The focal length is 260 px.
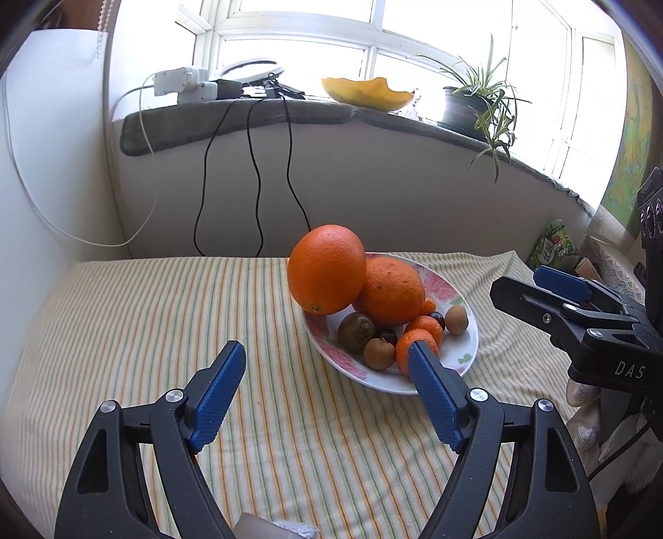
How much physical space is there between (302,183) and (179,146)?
229mm

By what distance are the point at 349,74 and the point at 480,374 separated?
1.23m

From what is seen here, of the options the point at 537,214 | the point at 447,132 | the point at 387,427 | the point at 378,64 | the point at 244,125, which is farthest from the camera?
the point at 378,64

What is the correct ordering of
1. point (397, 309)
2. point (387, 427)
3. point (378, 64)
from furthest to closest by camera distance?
point (378, 64) → point (397, 309) → point (387, 427)

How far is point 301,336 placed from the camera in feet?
0.76

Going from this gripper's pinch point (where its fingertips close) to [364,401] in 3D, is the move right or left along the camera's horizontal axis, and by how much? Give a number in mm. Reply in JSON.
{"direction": "right", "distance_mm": 30}

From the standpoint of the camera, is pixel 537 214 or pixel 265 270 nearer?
pixel 265 270

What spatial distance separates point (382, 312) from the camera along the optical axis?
0.21 metres

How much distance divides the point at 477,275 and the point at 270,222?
14.37 inches

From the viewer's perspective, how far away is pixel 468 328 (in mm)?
224

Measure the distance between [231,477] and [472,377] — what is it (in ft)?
0.75

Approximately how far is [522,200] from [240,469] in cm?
79.6

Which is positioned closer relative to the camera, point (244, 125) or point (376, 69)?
point (244, 125)

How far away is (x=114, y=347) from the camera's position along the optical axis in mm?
178

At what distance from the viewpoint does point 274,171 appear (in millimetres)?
391

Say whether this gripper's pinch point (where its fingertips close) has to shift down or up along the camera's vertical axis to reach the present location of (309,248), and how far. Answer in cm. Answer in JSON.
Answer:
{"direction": "up", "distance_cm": 5.5}

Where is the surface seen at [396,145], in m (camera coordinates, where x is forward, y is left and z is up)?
(0.409, -0.128, 0.236)

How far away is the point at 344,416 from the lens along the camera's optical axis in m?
0.18

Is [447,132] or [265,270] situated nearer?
[265,270]

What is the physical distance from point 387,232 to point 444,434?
0.49 m

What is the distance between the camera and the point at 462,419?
6.3 cm

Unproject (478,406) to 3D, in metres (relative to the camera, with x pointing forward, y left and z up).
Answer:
(0.063, -0.049, -0.042)

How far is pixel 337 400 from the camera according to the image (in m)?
0.19

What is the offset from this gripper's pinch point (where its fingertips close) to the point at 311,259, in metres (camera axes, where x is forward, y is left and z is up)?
(0.053, 0.010, 0.046)

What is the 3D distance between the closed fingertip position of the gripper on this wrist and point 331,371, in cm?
9.0

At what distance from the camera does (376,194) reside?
0.47 meters

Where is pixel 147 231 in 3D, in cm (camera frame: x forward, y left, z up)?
(40.8, 35.4, 8.7)
